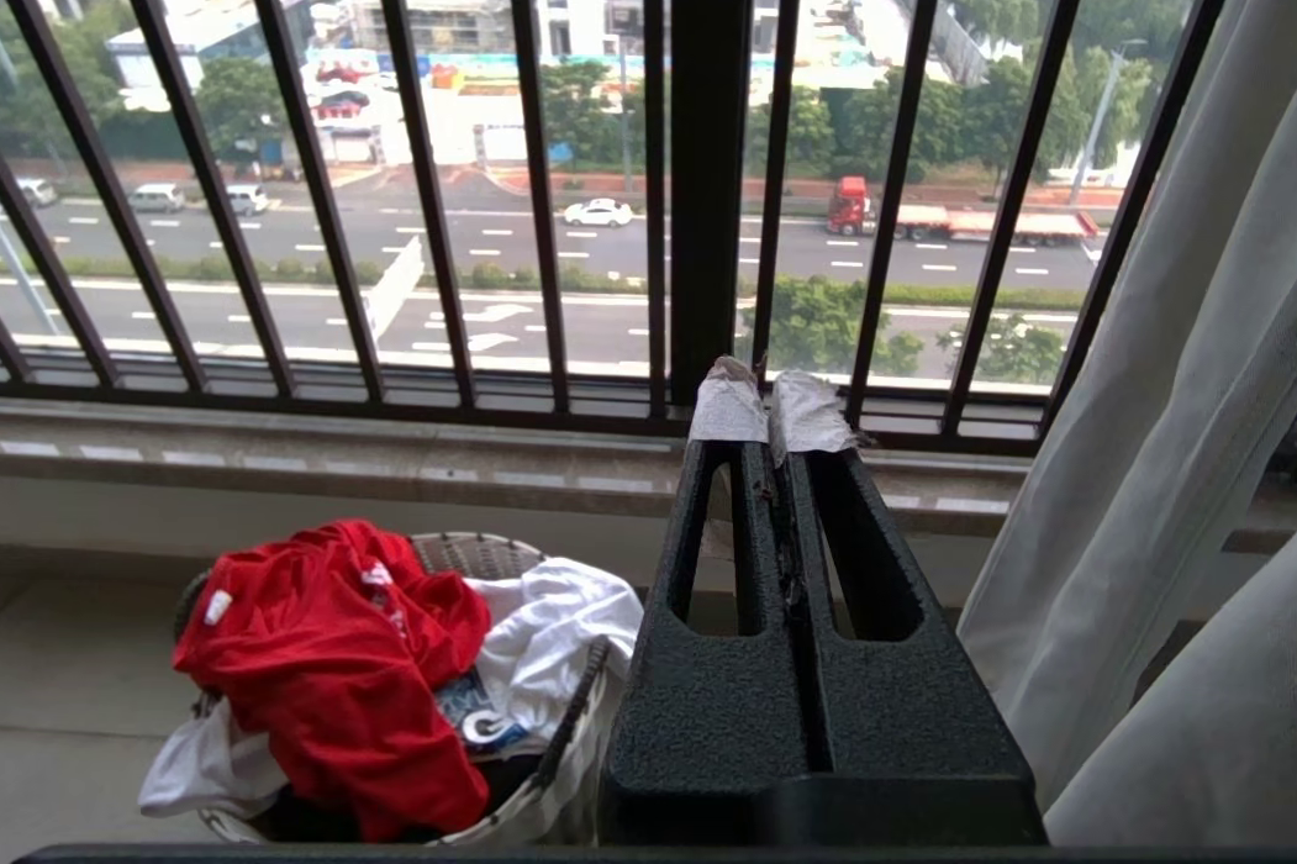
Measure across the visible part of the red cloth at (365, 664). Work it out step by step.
Real span ≈ 21.7 cm
Opposite edges: (287, 775), (430, 574)
Span in pixels = √((430 − 287)² + (775 − 574)²) = 247 px
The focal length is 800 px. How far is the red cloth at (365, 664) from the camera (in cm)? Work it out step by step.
Distance = focal length × real span / span in pixels = 800 × 21.7 / 247 = 70.3 cm
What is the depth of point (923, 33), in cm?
78.7
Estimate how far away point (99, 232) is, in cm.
99.4
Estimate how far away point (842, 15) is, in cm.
79.2
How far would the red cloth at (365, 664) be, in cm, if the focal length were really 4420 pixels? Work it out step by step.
Distance = focal length × real span / span in pixels = 4420 × 21.7 / 247 = 388.3 cm
